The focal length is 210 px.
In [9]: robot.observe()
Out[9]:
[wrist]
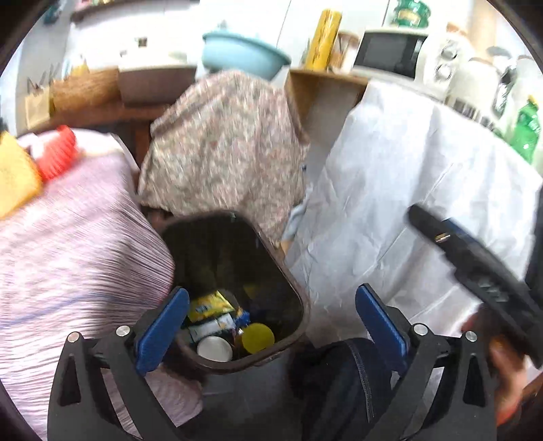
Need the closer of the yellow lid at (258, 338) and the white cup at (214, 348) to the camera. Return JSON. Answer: {"answer": "white cup"}
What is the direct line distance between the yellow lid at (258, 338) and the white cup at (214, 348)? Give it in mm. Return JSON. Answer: {"answer_mm": 96}
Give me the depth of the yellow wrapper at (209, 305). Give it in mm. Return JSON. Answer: {"answer_mm": 537}
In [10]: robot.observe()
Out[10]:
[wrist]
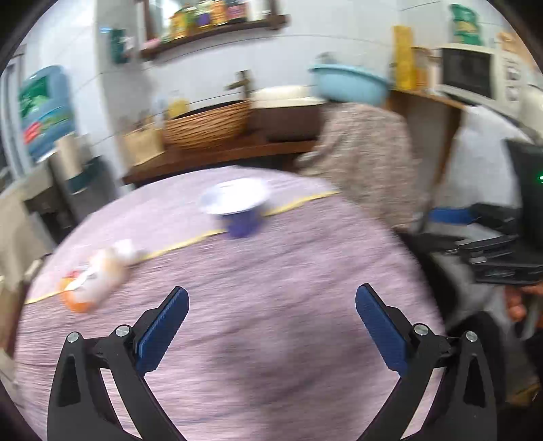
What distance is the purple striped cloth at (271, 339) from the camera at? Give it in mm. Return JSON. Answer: {"answer_mm": 181}
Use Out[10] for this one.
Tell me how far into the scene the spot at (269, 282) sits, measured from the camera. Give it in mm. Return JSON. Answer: {"answer_mm": 236}
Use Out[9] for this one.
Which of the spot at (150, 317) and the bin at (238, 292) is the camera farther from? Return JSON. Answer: {"answer": "bin at (238, 292)"}
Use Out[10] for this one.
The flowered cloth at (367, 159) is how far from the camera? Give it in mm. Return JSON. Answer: {"answer_mm": 667}
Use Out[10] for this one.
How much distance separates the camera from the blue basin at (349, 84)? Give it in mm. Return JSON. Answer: {"answer_mm": 581}
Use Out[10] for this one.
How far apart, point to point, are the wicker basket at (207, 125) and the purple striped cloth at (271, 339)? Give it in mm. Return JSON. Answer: {"answer_mm": 670}
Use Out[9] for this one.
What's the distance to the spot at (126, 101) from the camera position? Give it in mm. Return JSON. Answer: {"answer_mm": 419}
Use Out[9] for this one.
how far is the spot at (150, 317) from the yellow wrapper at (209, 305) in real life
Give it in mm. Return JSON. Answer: {"answer_mm": 512}
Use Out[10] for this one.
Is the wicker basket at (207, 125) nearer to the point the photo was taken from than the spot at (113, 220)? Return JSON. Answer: {"answer": false}
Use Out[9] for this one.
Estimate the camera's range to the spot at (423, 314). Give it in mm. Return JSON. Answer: {"answer_mm": 273}
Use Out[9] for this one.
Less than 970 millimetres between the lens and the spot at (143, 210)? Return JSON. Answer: {"answer": true}
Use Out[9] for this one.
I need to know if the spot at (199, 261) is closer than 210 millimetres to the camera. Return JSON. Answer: {"answer": false}
